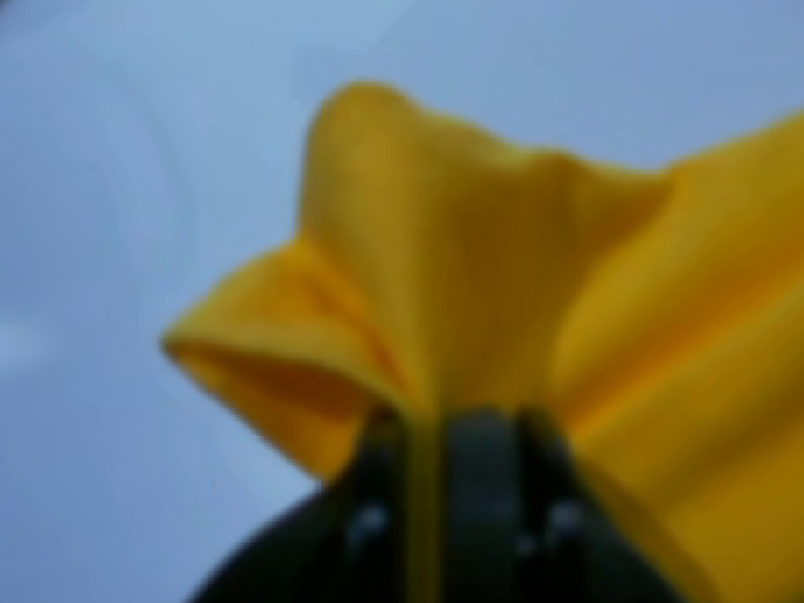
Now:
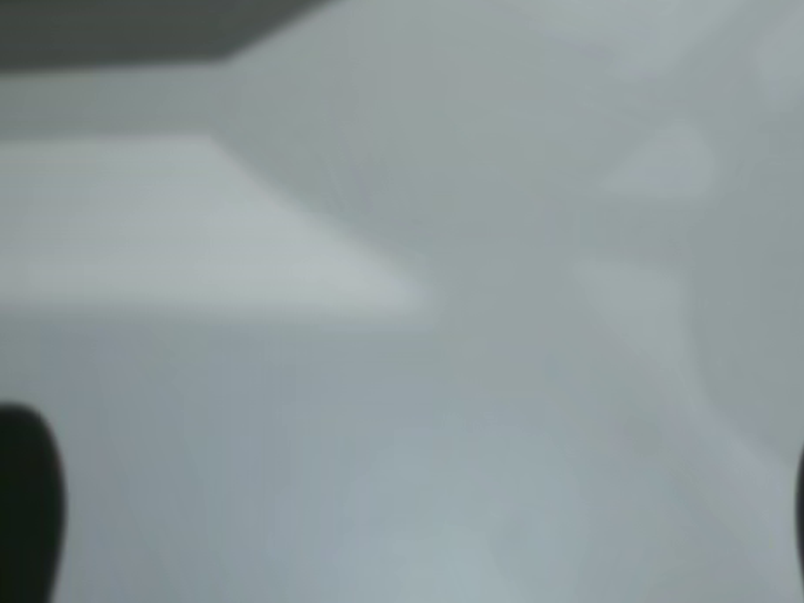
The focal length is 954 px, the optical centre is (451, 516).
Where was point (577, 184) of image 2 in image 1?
[167, 195]
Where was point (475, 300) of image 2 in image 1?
[112, 319]
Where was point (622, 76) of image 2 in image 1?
[183, 90]
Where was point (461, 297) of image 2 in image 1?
[100, 320]
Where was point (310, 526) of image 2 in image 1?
[28, 549]
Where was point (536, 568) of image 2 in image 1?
[203, 519]
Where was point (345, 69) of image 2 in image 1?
out of view
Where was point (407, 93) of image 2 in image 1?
[22, 163]
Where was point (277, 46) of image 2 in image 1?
out of view
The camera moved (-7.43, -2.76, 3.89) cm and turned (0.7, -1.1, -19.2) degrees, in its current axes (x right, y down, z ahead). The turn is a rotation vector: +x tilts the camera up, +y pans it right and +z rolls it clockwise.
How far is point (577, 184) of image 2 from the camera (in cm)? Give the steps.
In image 1: (167, 195)
Lens distortion: small
Without the rotation = (167, 195) rotated by (-0.7, 1.1, 19.2) degrees = (306, 137)
Shift in x = 306 - 577 = -271 px
Pixels from centre = 306 - 451 = -145 px
Depth = (focal length * move right - pixels from centre * move ahead) / shift = (954 * (-7.43) - (-145) * 3.89) / (-271) = (-7088.22 - (-564.05)) / (-271) = -6524.17 / (-271) = 24.1 cm
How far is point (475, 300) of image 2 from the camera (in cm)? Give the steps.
In image 1: (112, 319)
Lens distortion: small
Without the rotation = (112, 319) rotated by (-0.7, 1.1, 19.2) degrees = (214, 236)
Shift in x = 214 - 475 = -261 px
Pixels from centre = 214 - 451 = -237 px
Depth = (focal length * move right - pixels from centre * move ahead) / shift = (954 * (-7.43) - (-237) * 3.89) / (-261) = (-7088.22 - (-921.93)) / (-261) = -6166.29 / (-261) = 23.6 cm
